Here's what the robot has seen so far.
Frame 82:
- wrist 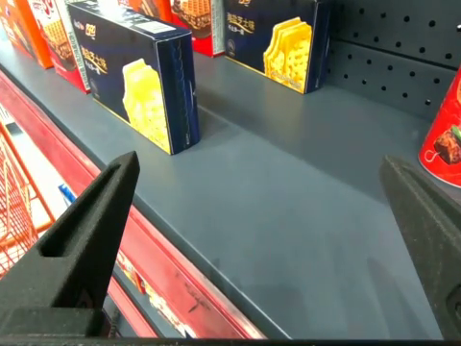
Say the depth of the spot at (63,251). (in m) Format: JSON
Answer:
{"estimate_m": 0.082}
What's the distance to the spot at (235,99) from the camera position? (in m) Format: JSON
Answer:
{"estimate_m": 0.372}
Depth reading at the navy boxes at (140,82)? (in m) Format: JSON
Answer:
{"estimate_m": 0.273}
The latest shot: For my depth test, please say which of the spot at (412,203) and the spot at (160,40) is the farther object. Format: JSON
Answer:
{"estimate": "spot at (160,40)"}
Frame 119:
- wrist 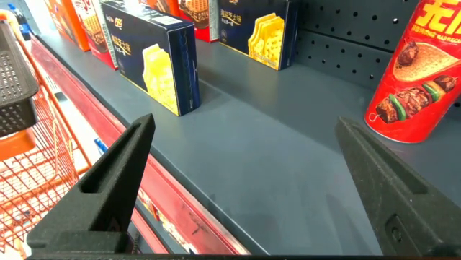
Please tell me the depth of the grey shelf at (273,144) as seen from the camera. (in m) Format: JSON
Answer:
{"estimate_m": 0.243}
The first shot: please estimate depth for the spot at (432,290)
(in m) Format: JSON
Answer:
{"estimate_m": 0.089}
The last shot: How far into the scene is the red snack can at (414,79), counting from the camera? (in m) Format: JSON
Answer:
{"estimate_m": 0.215}
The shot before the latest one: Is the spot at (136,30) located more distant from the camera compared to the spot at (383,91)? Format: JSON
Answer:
{"estimate": false}
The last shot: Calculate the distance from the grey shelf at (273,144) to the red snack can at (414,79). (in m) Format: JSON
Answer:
{"estimate_m": 0.142}
